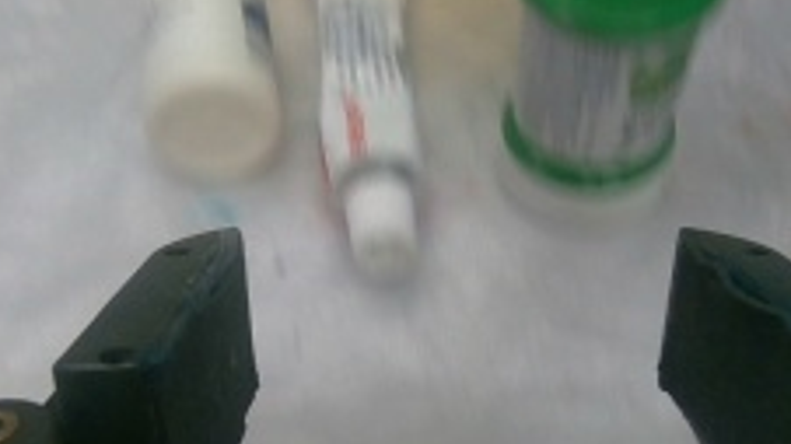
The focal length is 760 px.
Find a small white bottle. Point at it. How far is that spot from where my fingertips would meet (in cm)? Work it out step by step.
Where the fingertips would meet: pixel (454, 303), depth ≈ 10.8 cm
Small white bottle: pixel (211, 61), depth ≈ 16.9 cm
Forward = object depth − fingertip depth = 16.9 − 10.8 = 6.1 cm
Right of the fingertips ≈ -5.1 cm
Down from the fingertips ≈ -5.7 cm
Distance = √(forward² + right² + down²) = √(6.1² + (-5.1)² + (-5.7)²) = 9.8 cm
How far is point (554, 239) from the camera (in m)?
0.17
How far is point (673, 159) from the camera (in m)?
0.18
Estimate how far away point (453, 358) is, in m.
0.16
